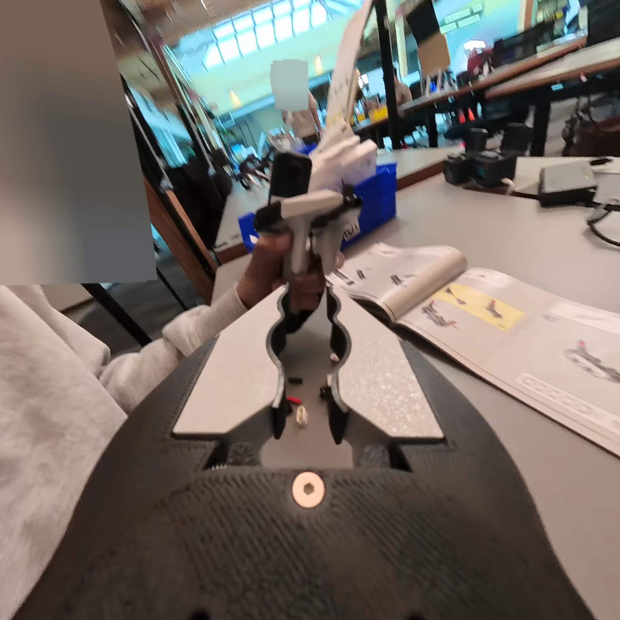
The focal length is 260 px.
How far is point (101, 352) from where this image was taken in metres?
0.334

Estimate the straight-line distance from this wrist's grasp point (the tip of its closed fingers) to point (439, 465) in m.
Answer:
0.111

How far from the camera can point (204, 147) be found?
1391 mm

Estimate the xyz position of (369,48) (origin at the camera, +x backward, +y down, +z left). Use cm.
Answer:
(-491.0, -494.1, -111.9)

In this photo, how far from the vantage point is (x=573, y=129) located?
136.9cm

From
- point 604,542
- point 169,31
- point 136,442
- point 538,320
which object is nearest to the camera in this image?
point 136,442

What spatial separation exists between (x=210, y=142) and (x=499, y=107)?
15.103 ft

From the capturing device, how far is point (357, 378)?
0.256ft

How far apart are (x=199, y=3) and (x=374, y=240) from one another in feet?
21.340

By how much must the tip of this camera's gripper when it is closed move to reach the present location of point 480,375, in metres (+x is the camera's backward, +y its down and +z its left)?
(-0.064, 0.069, -0.142)

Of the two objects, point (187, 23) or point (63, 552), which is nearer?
point (63, 552)

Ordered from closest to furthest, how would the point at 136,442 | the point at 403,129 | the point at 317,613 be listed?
1. the point at 317,613
2. the point at 136,442
3. the point at 403,129

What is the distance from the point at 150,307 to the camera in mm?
2637

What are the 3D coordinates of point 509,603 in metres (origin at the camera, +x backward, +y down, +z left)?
(-0.038, 0.043, -0.029)

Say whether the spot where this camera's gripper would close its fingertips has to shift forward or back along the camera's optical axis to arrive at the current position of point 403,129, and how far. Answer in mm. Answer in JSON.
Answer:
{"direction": "forward", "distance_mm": 3155}

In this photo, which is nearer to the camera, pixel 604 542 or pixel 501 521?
pixel 501 521

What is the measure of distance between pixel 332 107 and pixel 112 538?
1429mm

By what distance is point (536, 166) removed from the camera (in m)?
0.527

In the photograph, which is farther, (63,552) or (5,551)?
(5,551)

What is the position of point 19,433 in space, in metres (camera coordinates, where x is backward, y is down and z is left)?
(-0.181, 0.086, 0.203)

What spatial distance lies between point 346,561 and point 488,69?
3005 mm

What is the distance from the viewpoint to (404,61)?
4901mm

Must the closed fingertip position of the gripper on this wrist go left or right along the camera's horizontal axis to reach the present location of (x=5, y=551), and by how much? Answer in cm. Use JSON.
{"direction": "left", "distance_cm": 17.6}

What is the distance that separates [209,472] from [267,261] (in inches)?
8.35

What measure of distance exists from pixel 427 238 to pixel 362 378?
1.403 ft

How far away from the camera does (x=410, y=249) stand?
39.5cm

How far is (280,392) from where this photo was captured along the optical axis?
0.074m
